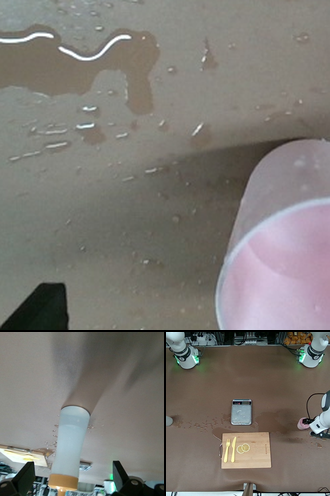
Question: Give the depth of point <78, 294> relative to the camera.
1) 42.4 centimeters 2) 28.2 centimeters
Answer: 2)

Question: From the camera's viewpoint, is point <320, 30> closer in than point <85, 122>?
1) No 2) Yes
Answer: 2)

Question: From where the camera stands, is point <277, 30> or point <38, 183> closer?
1) point <38, 183> 2) point <277, 30>
Answer: 2)

Question: What depth does the camera see point <12, 20> at?
1) 50.0 centimeters 2) 23.1 centimeters
Answer: 2)

